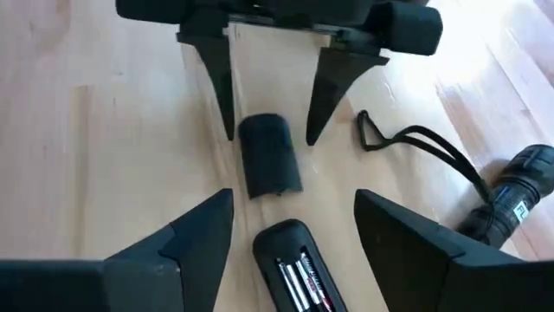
Q: i need the depth for the point at <402, 35>
A: approximately 6.5 inches
Q: i need the depth for the point at <526, 286>
A: approximately 1.7 inches
Q: i need the depth for the point at <110, 241>
A: approximately 7.4 inches
Q: i need the depth for the point at <300, 212>
A: approximately 8.4 inches
Q: i need the depth for the point at <473, 29>
A: approximately 12.3 inches
